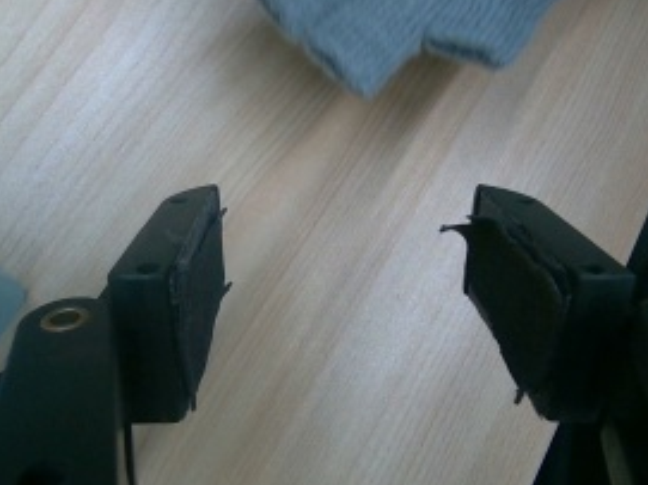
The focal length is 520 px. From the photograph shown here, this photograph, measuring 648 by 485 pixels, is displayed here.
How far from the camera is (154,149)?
6.92 inches

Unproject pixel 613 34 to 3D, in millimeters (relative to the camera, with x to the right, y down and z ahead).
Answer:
(126, -91, 226)

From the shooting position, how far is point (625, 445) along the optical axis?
72mm

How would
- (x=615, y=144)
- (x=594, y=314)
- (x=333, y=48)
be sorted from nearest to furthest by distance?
(x=594, y=314), (x=333, y=48), (x=615, y=144)

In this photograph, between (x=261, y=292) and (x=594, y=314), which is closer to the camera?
(x=594, y=314)

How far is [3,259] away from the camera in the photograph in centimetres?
16.0

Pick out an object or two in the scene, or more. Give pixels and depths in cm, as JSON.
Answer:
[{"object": "glove", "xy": [405, 3], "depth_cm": 16.7}]

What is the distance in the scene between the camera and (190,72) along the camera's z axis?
7.24 inches

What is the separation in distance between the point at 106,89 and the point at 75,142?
2.2cm

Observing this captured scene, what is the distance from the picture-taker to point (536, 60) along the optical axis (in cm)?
21.5

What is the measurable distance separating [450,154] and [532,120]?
0.130 feet

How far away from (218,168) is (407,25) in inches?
3.09

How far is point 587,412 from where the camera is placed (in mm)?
83

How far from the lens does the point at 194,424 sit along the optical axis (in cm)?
16.2

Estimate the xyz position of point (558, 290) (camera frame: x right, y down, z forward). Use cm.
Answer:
(3.5, 0.7, 7.8)

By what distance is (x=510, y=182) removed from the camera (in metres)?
0.20

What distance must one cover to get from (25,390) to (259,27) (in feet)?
0.54

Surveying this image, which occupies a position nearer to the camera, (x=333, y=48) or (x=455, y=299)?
(x=333, y=48)
